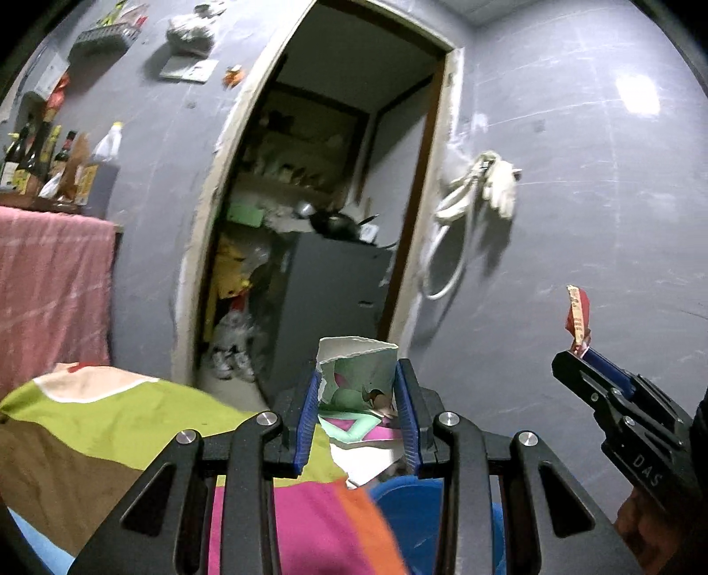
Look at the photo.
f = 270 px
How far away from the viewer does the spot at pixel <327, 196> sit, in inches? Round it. Estimated at 78 inches.
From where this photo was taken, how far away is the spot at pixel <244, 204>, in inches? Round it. Looks like 68 inches.
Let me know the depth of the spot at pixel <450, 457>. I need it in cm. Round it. I'd say 6 centimetres.
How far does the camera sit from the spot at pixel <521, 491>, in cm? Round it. The spot at pixel <521, 491> sits about 5 centimetres away.
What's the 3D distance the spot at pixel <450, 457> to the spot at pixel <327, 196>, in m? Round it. That's roughly 2.11 metres.
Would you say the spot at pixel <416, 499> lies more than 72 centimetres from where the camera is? no
